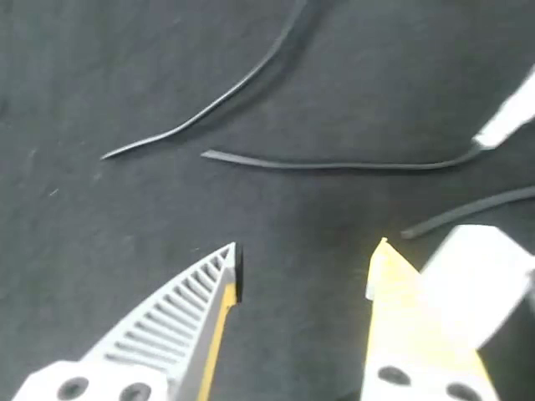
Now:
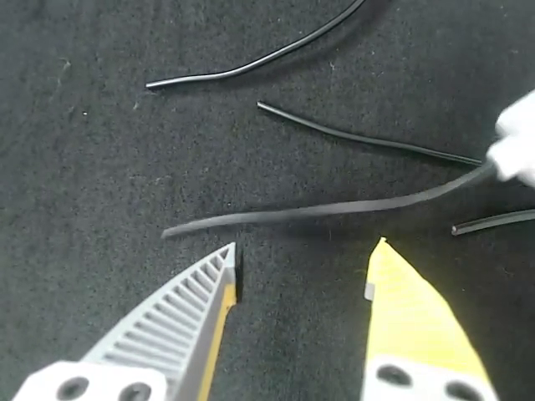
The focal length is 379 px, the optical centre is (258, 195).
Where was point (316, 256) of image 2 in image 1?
[286, 284]
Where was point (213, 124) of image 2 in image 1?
[169, 179]
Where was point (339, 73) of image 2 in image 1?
[274, 111]
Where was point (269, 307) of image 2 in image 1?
[250, 343]
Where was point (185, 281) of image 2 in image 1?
on the gripper
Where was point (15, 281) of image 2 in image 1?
[12, 358]
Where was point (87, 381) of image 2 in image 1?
on the gripper
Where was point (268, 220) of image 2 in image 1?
hidden
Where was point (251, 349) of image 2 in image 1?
[240, 389]
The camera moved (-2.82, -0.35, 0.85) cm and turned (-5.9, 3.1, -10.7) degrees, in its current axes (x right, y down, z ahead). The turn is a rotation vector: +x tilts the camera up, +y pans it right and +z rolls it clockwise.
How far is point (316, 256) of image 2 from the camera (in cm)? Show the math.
Match in image 1: (286, 284)
Lens distortion: small
Corrected for the turn = (286, 284) rotated by (5.9, -3.1, 10.7) degrees = (252, 245)
Parallax in x = 252 - 316 = -64 px
Pixels from centre = 252 - 258 = -6 px
Depth = (focal length * move right - pixels from centre * move ahead) / parallax = (379 * (-2.82) - (-6) * 0.85) / (-64) = (-1068.78 - (-5.1)) / (-64) = -1063.68 / (-64) = 16.6 cm
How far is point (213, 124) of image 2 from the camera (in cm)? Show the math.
Match in image 1: (169, 179)
Lens distortion: small
Corrected for the turn = (169, 179) rotated by (5.9, -3.1, 10.7) degrees = (154, 121)
Parallax in x = 154 - 213 = -59 px
Pixels from centre = 154 - 258 = -104 px
Depth = (focal length * move right - pixels from centre * move ahead) / parallax = (379 * (-2.82) - (-104) * 0.85) / (-59) = (-1068.78 - (-88.4)) / (-59) = -980.38 / (-59) = 16.6 cm
